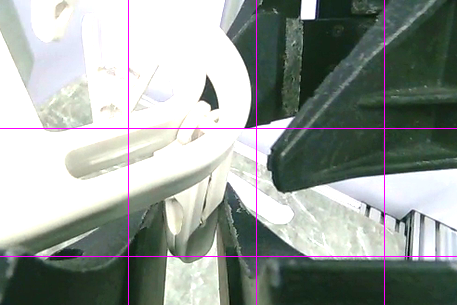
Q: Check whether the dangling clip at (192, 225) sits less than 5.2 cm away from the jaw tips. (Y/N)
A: Y
